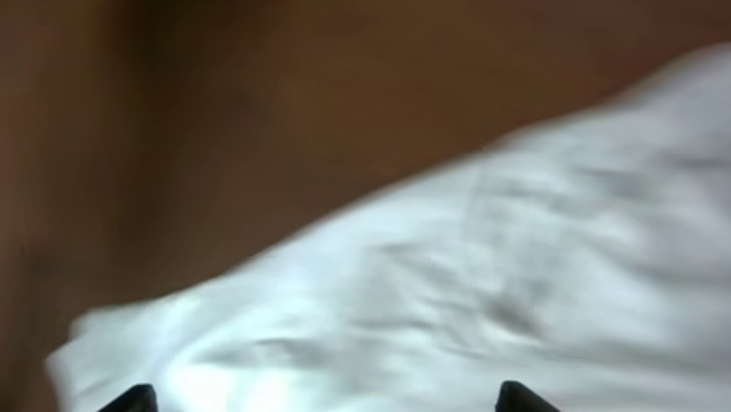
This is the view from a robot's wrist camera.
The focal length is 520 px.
From the camera, how far is the point at column 682, row 263? Give it in cm. Return JSON.
Answer:
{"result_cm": 28.5}
Find out if the point at column 704, row 209 is farther than 20 cm from the camera
Return JSON.
Answer:
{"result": true}
Taking 87 cm as the threshold, is the point at column 69, row 96 beyond it from the camera? Return JSON.
Answer:
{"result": false}
Please report how much more distance separates the camera from the point at column 0, row 210 than from the point at column 391, row 56. Give it in cm. Return JSON.
Answer:
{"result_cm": 7.0}
I want to know how far the point at column 239, row 193 is from the camera. Give it in cm. Return JSON.
Answer:
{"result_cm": 36.8}
How far does the point at column 239, row 406 lie from the point of view of this shot? Give it in cm. Return JSON.
Answer:
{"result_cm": 33.0}
